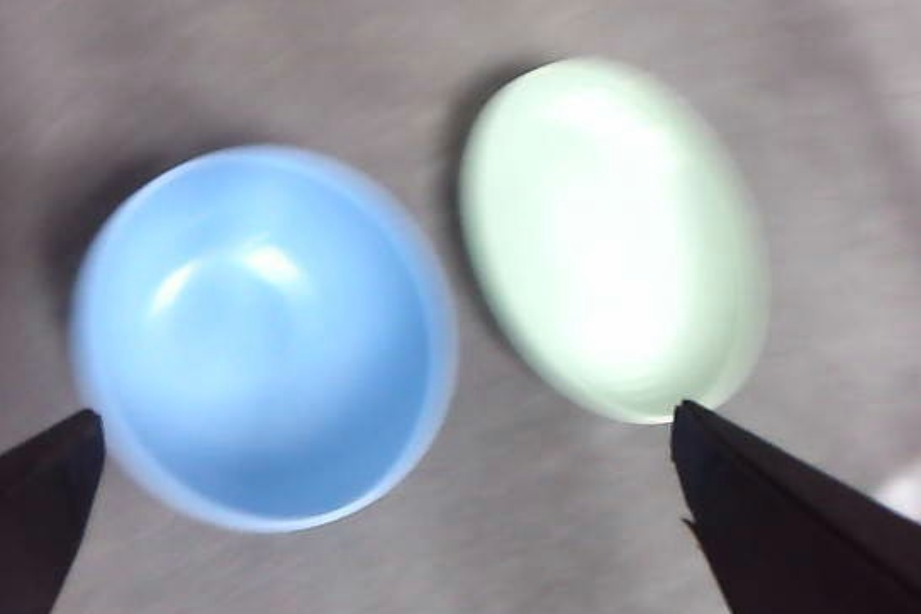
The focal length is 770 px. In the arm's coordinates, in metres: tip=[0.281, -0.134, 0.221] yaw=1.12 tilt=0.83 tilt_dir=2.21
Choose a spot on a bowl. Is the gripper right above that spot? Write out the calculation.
Bowl: pixel (262, 333)
Where the gripper would land: (156, 491)
Gap right in the picture ~ 0.035 m
Gap up in the picture ~ 0.064 m
Picture right, in the arm's axes = (cos(yaw), sin(yaw)) = (cos(1.12), sin(1.12)) = (0.436, 0.900)
Picture up, in the arm's axes = (-sin(yaw), cos(yaw)) = (-0.900, 0.436)
Move = gap right * picture right + gap up * picture up = 0.035 * (0.436, 0.900) + 0.064 * (-0.900, 0.436) = (-0.042, 0.059) m
Target = tip + move = (0.281, -0.134) + (-0.042, 0.059) = (0.239, -0.075) m
Length of the move = sqrt((-0.042)**2 + 0.059**2) = 0.072 m
Lined up (within 0.02 m)? 0.072 >= 0.02, so no
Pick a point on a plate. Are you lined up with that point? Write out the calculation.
Plate: pixel (613, 238)
Where the gripper would land: (156, 491)
Gap right in the picture ~ 0.242 m
Gap up in the picture ~ 0.141 m
Picture right, in the arm's axes = (cos(yaw), sin(yaw)) = (cos(1.12), sin(1.12)) = (0.436, 0.900)
Picture up, in the arm's axes = (-sin(yaw), cos(yaw)) = (-0.900, 0.436)
Move = gap right * picture right + gap up * picture up = 0.242 * (0.436, 0.900) + 0.141 * (-0.900, 0.436) = (-0.021, 0.279) m
Target = tip + move = (0.281, -0.134) + (-0.021, 0.279) = (0.260, 0.145) m
Length of the move = sqrt((-0.021)**2 + 0.279**2) = 0.280 m
Lined up (within 0.02 m)? 0.280 >= 0.02, so no
